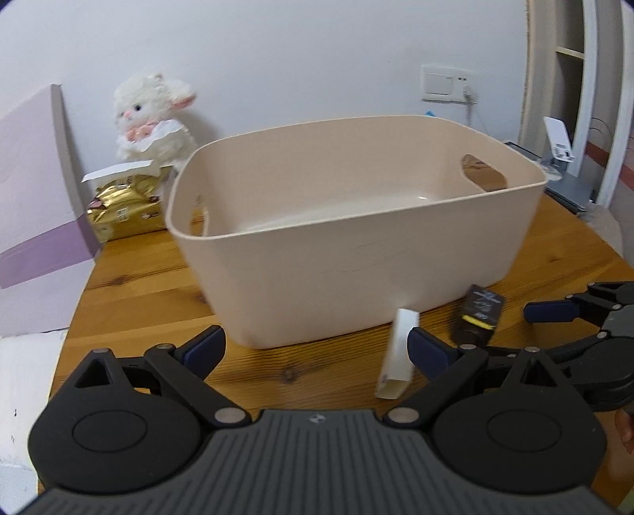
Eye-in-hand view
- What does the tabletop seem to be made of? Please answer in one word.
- Wood
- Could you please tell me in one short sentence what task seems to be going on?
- A gripper seems to be about to handle the small items in front of a large tub, perhaps to put them inside it.
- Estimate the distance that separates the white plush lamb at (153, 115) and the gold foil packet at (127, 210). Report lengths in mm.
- 169 mm
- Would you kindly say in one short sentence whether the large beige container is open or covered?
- It is open at the top, with no lid on it.
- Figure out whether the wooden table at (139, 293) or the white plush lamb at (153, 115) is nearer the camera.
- the wooden table
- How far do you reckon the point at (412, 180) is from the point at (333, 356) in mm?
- 257 mm
